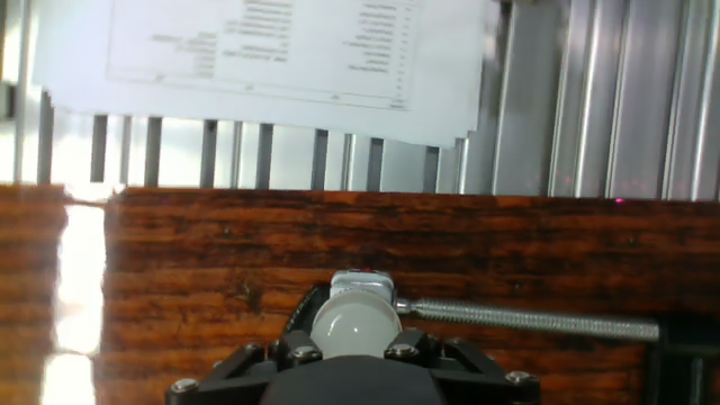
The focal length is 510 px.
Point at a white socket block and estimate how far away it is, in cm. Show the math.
Pixel: (362, 279)
Edge pixels: (331, 281), (393, 288)
Size in pixels = sqrt((393 - 331)**2 + (288 - 281)**2) = 62 px
Real size ~ 4.2 cm
Depth = focal length * real size / size in pixels = 510 * 4.2 / 62 = 34.5 cm
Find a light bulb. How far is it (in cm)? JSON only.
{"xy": [354, 318], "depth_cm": 24.5}
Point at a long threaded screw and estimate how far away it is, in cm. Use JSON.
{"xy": [529, 321], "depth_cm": 33.9}
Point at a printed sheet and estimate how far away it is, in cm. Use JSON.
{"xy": [270, 56], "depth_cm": 35.5}
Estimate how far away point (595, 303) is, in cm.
35.5
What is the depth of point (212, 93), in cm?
35.7
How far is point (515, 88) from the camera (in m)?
0.35
